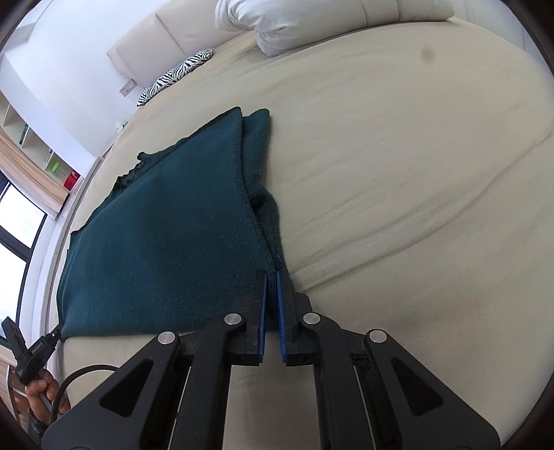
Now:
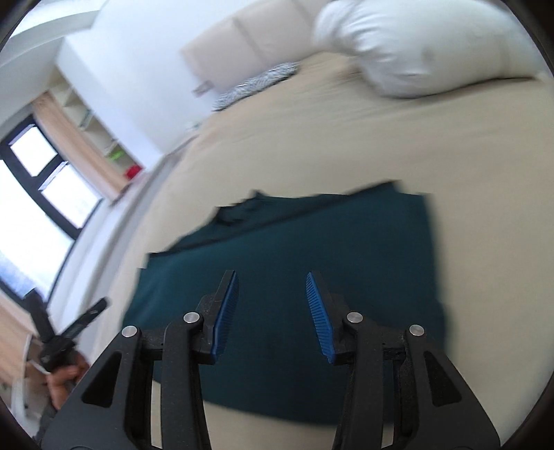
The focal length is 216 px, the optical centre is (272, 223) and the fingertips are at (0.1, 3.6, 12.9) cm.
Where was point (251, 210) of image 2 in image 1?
[138, 169]
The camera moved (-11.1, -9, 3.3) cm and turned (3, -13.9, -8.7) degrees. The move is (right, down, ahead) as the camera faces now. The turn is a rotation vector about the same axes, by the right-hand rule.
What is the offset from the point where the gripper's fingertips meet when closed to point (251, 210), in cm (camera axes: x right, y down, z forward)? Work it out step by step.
Same point in image 1: (138, 169)
Lens distortion: too large to triangulate
Depth ≈ 36.8 cm
Right of the camera ≈ -3.4 cm
Down from the camera ≈ -2.3 cm
Offset = (right, down, depth) − fingertips = (-3.4, -2.3, 36.8) − (0.1, 3.6, 12.9) = (-3.5, -5.9, 23.9) cm
Would closing now pinch that exact spot? no
